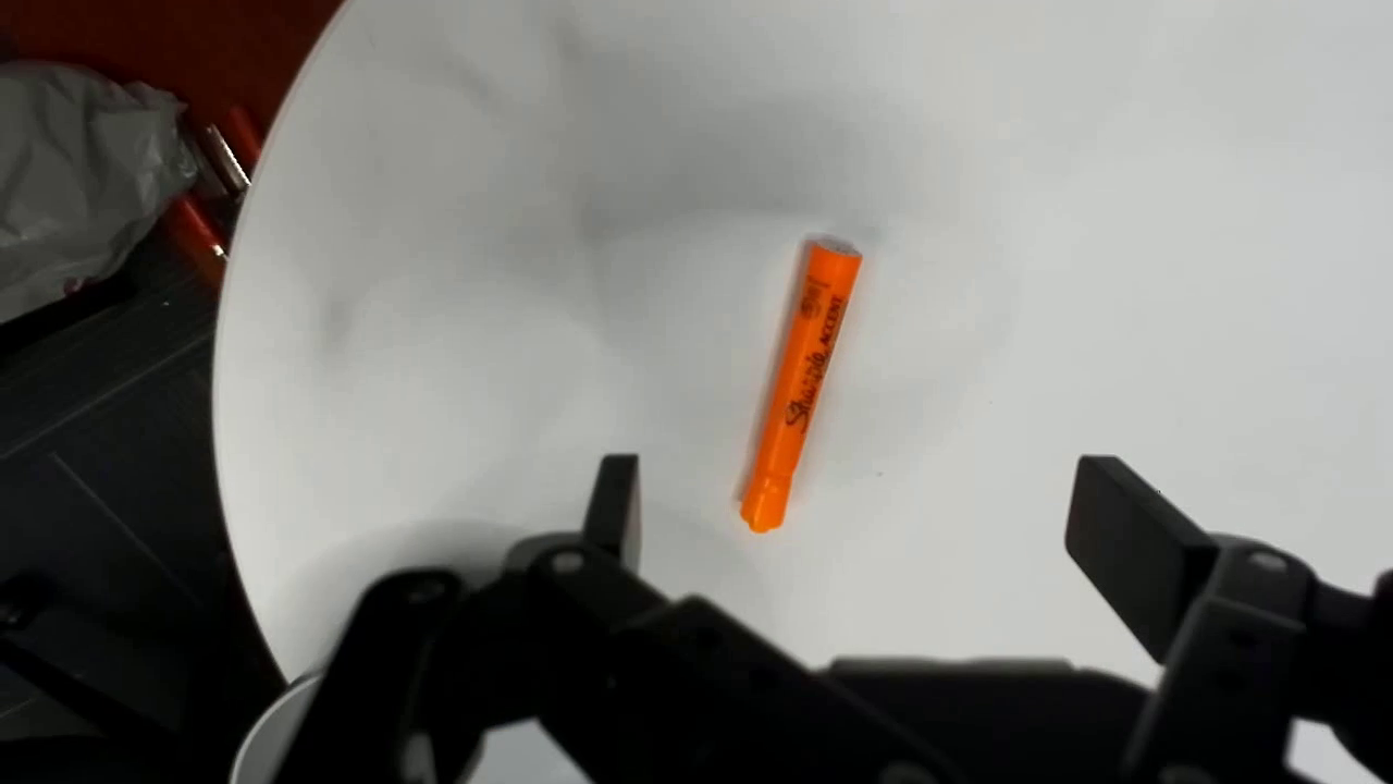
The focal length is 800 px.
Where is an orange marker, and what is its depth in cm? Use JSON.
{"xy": [834, 259], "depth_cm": 27.8}
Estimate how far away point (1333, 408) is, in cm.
32.4
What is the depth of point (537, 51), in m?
0.264
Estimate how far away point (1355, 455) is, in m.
0.333
